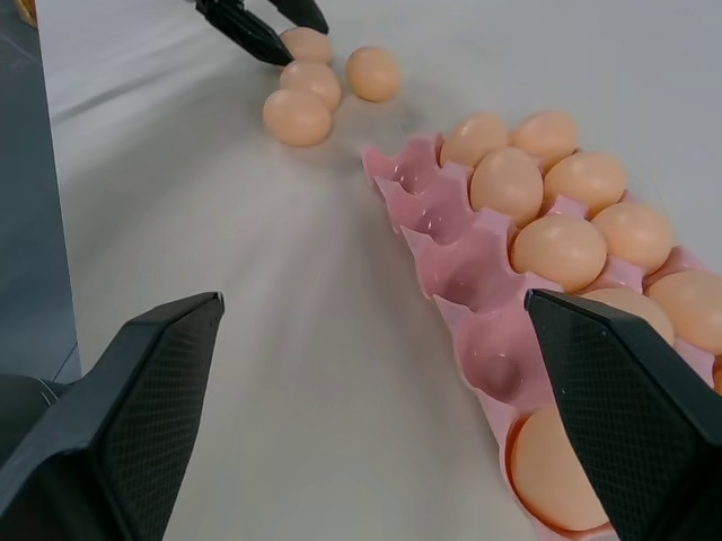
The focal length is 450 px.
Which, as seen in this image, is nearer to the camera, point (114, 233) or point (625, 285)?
point (625, 285)

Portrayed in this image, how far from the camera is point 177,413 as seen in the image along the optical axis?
75 mm

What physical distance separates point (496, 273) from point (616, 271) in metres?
0.06

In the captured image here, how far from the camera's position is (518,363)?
19.1 cm

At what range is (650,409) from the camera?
62 millimetres

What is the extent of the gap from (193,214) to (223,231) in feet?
0.09

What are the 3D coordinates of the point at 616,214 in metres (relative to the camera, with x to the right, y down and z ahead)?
(0.132, -0.028, 0.223)

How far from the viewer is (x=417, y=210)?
0.830ft

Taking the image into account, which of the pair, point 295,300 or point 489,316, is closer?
point 489,316

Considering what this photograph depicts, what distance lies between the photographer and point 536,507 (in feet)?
0.50

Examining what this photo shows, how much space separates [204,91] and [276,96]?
4.61 inches

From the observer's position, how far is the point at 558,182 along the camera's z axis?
0.816ft

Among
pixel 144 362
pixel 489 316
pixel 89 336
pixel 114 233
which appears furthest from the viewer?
pixel 114 233

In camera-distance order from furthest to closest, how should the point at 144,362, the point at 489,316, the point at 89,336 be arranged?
the point at 89,336
the point at 489,316
the point at 144,362

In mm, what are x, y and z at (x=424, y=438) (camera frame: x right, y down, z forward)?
(30, 73, 190)

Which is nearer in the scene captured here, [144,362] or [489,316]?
[144,362]

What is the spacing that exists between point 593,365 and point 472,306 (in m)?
0.14

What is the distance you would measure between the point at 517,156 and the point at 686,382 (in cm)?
20.4

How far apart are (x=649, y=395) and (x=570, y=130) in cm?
25.3

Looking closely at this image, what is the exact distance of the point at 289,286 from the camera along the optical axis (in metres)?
0.25

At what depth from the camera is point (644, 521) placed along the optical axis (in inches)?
2.51

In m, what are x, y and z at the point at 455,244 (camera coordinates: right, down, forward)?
(0.049, -0.013, 0.220)

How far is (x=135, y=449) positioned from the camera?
0.202 feet
